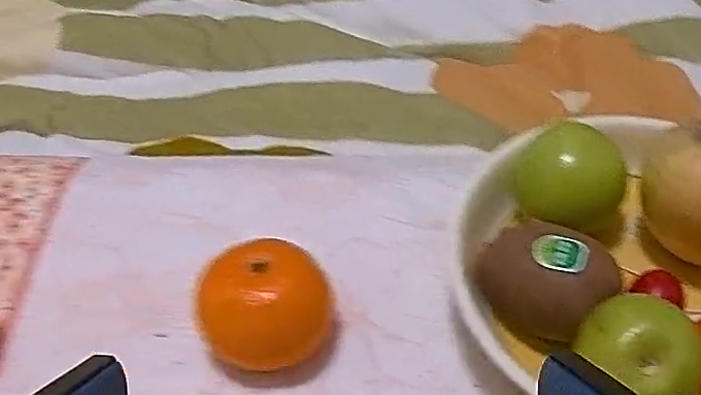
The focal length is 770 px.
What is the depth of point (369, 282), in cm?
35.9
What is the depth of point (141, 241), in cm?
38.6
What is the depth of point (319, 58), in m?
0.814
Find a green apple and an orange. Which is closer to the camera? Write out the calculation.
Green apple: at (639, 338), depth: about 26.2 cm
Orange: at (261, 296), depth: about 30.6 cm
Compare the depths: 26.2 < 30.6
Closer: green apple
